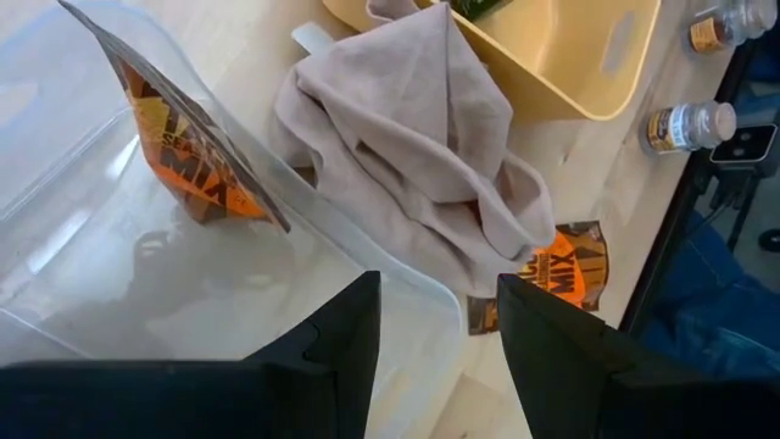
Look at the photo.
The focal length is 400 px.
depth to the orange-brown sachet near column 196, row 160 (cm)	16
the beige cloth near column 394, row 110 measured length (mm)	157
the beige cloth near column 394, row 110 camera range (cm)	19
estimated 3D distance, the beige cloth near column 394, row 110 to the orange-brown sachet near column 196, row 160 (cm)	9
